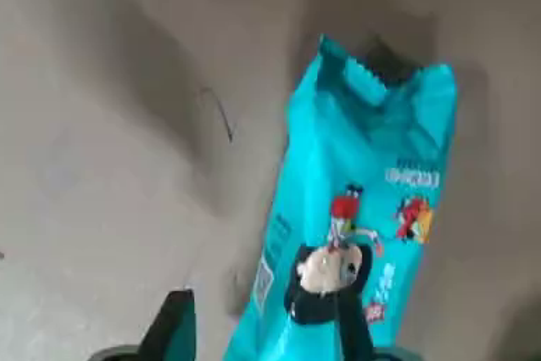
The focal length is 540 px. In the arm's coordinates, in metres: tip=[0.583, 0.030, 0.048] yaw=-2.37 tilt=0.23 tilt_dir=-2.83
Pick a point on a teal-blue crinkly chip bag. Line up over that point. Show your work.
Teal-blue crinkly chip bag: pixel (345, 255)
Going straight down, the gripper lands at: (256, 276)
Gap right in the picture ≈ 0.026 m
Gap up in the picture ≈ 0.012 m
Picture right, in the arm's axes = (cos(yaw), sin(yaw)) = (cos(-2.37), sin(-2.37)) = (-0.717, -0.697)
Picture up, in the arm's axes = (-sin(yaw), cos(yaw)) = (0.697, -0.717)
Move = gap right × picture right + gap up × picture up = 0.026 × (-0.717, -0.697) + 0.012 × (0.697, -0.717) = (-0.010, -0.027) m
New position = tip + move = (0.583, 0.030) + (-0.010, -0.027) = (0.573, 0.003) m
Length of the move = √((-0.010)² + (-0.027)²) = 0.029 m
Lined up before moving (within 0.02 m)? 0.029 ≥ 0.02, so no
